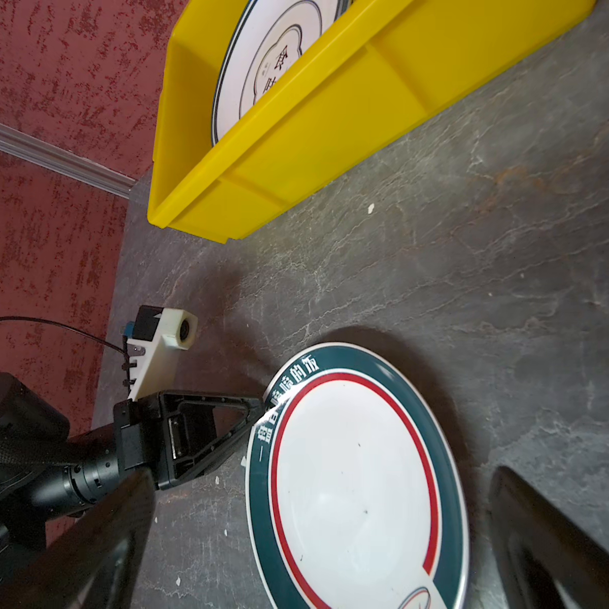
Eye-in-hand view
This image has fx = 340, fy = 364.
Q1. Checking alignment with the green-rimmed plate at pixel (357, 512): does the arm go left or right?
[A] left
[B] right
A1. B

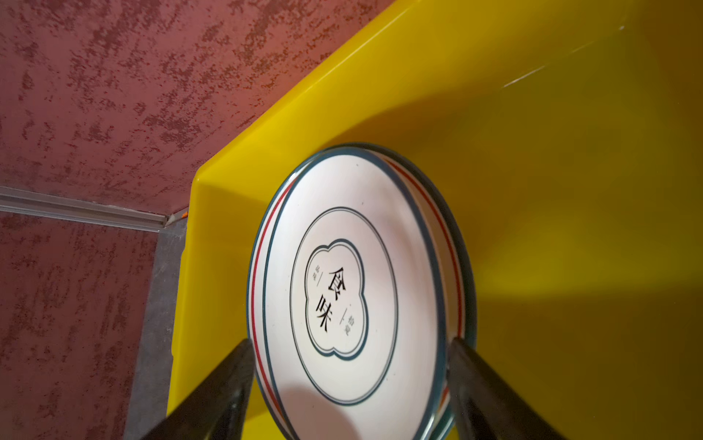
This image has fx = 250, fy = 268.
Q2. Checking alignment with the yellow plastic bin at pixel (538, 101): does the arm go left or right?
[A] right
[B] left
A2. A

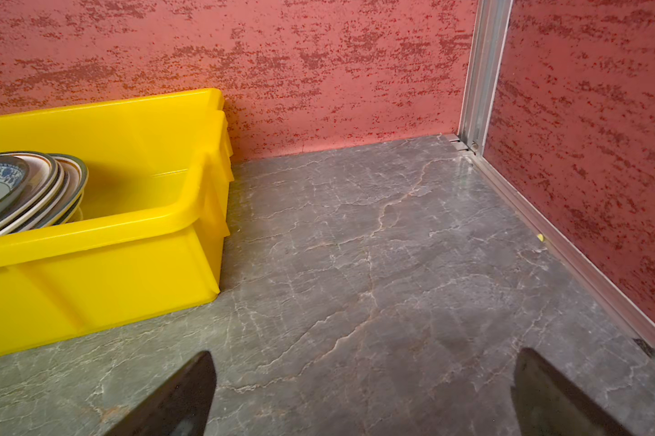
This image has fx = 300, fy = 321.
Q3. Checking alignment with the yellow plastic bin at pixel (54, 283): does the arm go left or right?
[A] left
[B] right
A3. A

